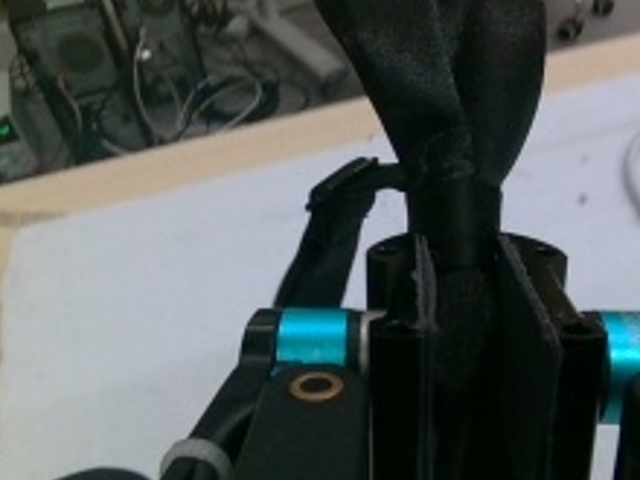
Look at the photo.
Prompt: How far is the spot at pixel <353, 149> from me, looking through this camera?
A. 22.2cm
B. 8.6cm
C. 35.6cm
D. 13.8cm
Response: C

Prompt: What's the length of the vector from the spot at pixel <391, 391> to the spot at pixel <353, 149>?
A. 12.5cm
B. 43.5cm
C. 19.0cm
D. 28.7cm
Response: D

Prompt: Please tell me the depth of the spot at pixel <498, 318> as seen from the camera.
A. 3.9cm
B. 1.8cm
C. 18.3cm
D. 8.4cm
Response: D

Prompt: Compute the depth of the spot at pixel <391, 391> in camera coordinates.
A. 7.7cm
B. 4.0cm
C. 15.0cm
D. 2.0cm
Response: A

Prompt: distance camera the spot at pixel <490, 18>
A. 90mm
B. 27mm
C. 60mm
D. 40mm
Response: A

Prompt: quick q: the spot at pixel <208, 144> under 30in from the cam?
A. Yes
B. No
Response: A

